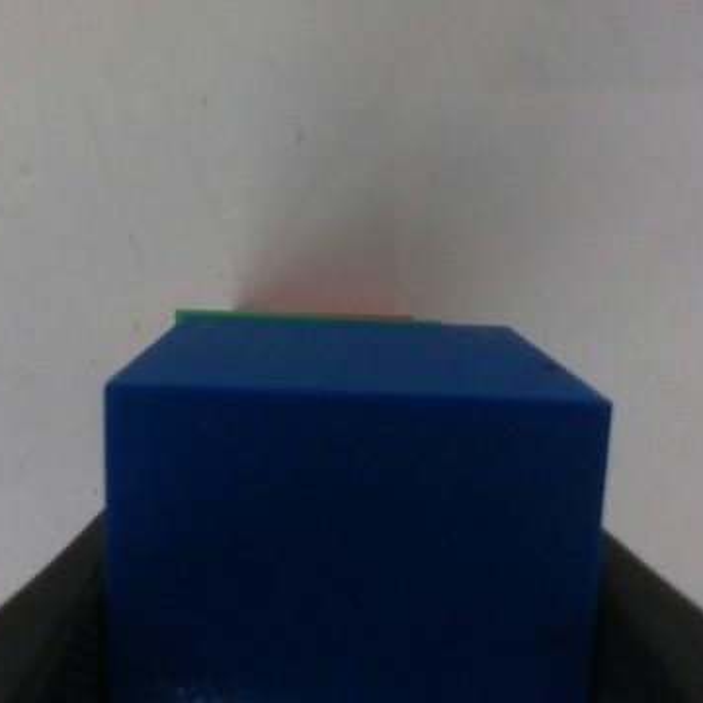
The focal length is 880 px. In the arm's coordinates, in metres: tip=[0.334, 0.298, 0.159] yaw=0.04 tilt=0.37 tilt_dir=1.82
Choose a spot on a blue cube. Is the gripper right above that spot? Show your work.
Blue cube: pixel (356, 461)
Spot straight below the gripper: (334, 585)
Offset right in the image ≈ 0.003 m
Offset up in the image ≈ 0.017 m
Image right, in the arm's axes = (cos(yaw), sin(yaw)) = (cos(0.04), sin(0.04)) = (0.999, 0.040)
Image up, in the arm's axes = (-sin(yaw), cos(yaw)) = (-0.040, 0.999)
Move = offset right × image right + offset up × image up = 0.003 × (0.999, 0.040) + 0.017 × (-0.040, 0.999) = (0.002, 0.017) m
Goal = tip + move = (0.334, 0.298) + (0.002, 0.017) = (0.336, 0.315) m
Length of the move = √(0.002² + 0.017²) = 0.017 m
Lined up (within 0.02 m)? 0.017 < 0.02, so yes
